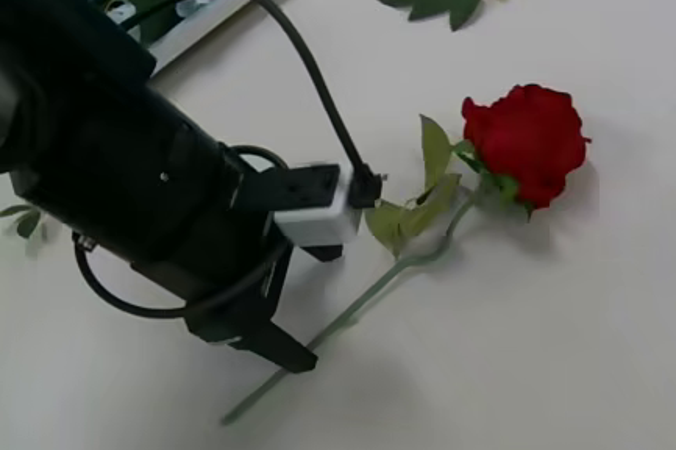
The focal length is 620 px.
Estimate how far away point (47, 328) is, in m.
0.557
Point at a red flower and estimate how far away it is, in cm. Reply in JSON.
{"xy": [528, 142], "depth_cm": 37.9}
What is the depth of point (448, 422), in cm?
36.6
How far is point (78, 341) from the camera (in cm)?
53.1
